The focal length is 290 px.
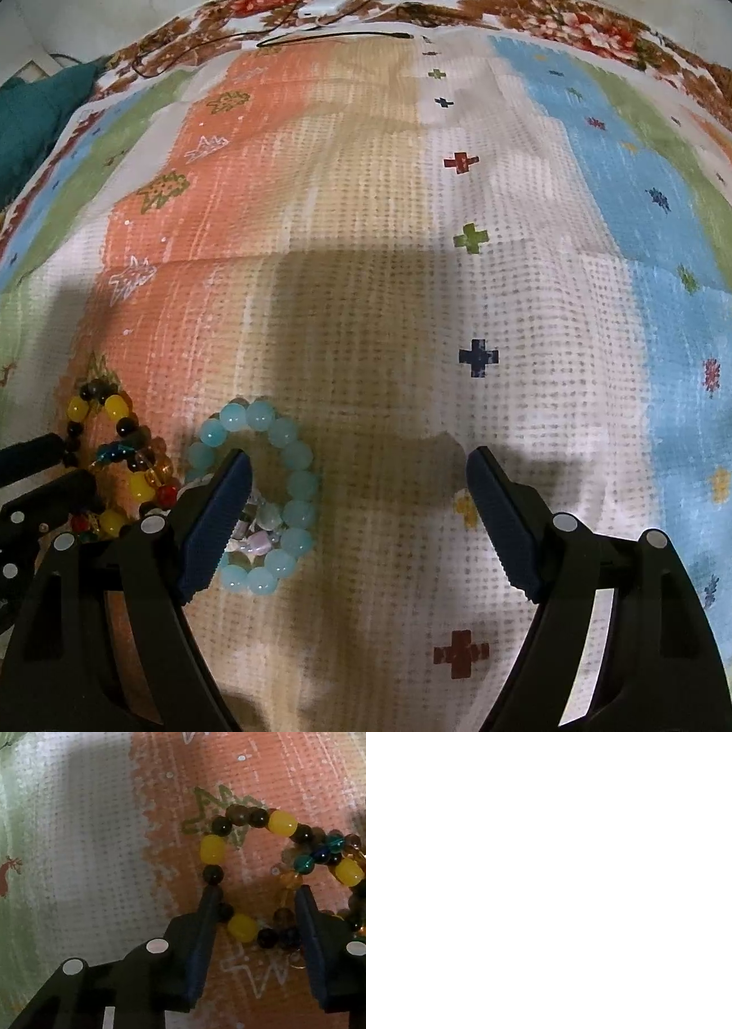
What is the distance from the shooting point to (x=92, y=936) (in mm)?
138

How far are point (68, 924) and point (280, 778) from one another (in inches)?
5.29

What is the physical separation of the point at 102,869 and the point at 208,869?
0.177ft

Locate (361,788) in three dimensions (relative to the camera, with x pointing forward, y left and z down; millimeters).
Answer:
(127, -96, -48)

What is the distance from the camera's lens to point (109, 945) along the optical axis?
0.447 ft

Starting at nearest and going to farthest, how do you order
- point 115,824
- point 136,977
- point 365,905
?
point 136,977 → point 365,905 → point 115,824

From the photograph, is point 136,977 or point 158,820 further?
point 158,820

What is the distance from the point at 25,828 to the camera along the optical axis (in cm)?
15.4

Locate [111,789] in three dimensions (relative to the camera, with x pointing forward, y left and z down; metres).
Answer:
(0.148, 0.041, -0.047)

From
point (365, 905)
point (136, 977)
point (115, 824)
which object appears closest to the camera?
point (136, 977)

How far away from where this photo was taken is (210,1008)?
124 millimetres

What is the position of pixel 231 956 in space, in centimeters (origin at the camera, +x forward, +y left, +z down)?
(12.7, -2.1, 3.5)

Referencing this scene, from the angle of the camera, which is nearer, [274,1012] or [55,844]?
[274,1012]

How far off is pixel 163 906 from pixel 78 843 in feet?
0.188

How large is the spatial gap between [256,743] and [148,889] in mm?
97

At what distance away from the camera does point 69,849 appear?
14.7 cm

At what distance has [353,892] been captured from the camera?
122mm

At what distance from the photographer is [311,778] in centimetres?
13.2

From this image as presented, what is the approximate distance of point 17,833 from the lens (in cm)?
15.4

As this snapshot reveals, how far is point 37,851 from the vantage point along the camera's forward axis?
0.150 meters

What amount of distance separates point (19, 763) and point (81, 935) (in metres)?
0.110

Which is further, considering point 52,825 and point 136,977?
point 52,825

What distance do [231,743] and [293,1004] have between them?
139 mm
